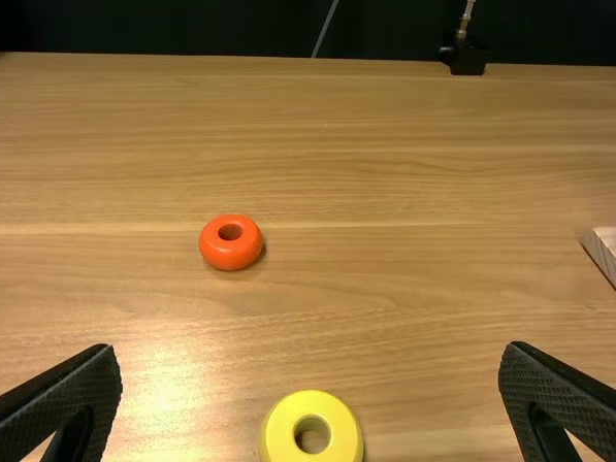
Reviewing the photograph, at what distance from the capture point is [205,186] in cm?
34.2

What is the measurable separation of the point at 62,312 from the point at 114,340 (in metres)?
0.041

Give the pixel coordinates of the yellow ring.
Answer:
(341, 457)

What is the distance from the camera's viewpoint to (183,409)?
20.5 cm

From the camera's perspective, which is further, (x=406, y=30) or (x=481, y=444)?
(x=406, y=30)

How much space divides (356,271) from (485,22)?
55.9cm

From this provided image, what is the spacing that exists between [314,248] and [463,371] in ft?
0.417

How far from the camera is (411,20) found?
574 millimetres

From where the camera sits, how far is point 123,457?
0.187 meters

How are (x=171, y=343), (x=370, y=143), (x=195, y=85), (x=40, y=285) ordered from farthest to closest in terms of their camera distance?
(x=195, y=85) → (x=370, y=143) → (x=40, y=285) → (x=171, y=343)

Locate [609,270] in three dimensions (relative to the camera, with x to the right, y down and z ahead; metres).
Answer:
(0.214, 0.028, 0.285)

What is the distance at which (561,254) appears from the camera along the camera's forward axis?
305mm

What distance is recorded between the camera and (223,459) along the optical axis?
189mm

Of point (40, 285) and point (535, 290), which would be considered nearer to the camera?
point (40, 285)

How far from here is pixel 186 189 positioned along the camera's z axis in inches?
13.32

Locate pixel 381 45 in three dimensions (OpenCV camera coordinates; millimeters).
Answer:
(108, -273, 591)

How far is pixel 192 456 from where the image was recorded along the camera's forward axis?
189 mm

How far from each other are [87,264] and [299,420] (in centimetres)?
18.2
